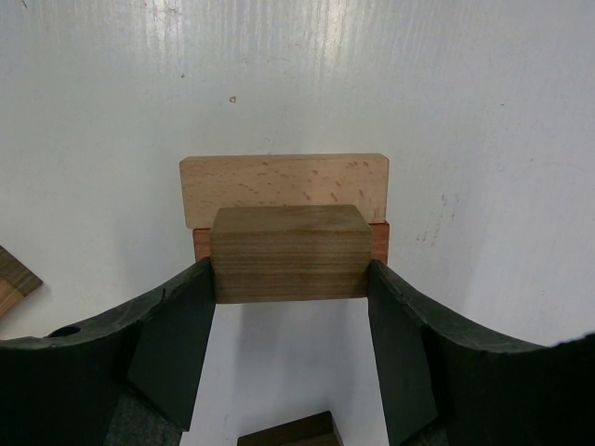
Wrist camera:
If some code reports x(the reddish bar at (380, 241)) < x(the light bar at (284, 185)) for this photo, which way across the image, left or right, does its x-axis run?
Answer: Left.
Suppose this picture is shown in a mirrored, selfie-style preview. Does the reddish bar at (380, 241) appear on the right or left side of the light bar at (284, 185)?
Answer: Left.
